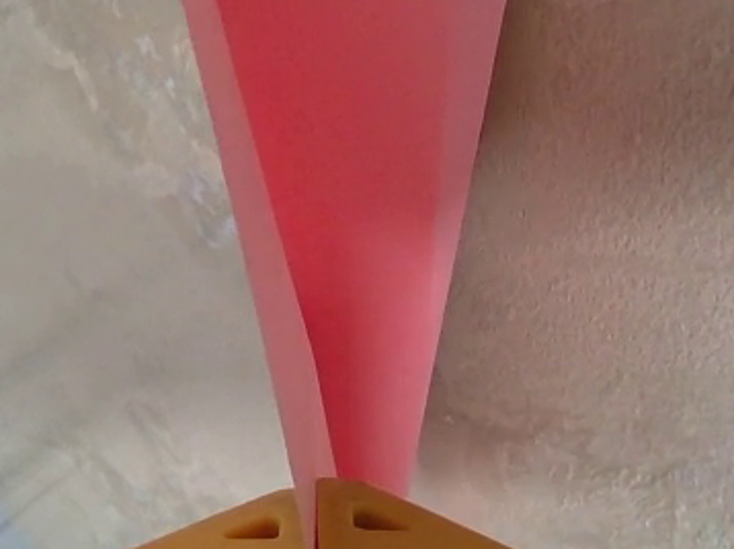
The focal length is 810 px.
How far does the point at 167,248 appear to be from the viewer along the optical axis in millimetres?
205

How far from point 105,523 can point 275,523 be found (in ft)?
1.184

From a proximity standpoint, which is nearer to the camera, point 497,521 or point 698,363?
point 698,363

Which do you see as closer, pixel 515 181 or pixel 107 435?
pixel 515 181

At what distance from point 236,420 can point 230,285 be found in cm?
5.5

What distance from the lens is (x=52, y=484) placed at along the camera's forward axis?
444 mm

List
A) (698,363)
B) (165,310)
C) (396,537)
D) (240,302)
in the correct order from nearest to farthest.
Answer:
(396,537) < (698,363) < (240,302) < (165,310)

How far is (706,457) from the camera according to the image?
0.127 metres

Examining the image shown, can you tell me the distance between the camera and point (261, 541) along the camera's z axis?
7.7cm

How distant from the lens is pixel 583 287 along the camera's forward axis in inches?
4.89

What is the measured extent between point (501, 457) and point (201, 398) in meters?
0.110

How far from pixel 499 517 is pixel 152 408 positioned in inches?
5.62

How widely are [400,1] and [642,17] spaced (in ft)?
0.109

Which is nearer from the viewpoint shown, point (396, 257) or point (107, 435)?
point (396, 257)

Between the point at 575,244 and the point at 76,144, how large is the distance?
0.141 meters

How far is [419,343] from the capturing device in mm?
146

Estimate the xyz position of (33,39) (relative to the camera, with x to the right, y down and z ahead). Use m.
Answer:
(-0.083, -0.058, 0.193)

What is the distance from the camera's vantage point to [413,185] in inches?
4.98

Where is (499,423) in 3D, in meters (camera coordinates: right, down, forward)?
(0.024, 0.028, 0.155)

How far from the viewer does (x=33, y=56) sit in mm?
197

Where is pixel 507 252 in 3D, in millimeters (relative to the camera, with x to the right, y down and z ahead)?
(22, -4, 130)

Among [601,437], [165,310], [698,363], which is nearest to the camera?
[698,363]

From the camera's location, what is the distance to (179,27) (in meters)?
0.153
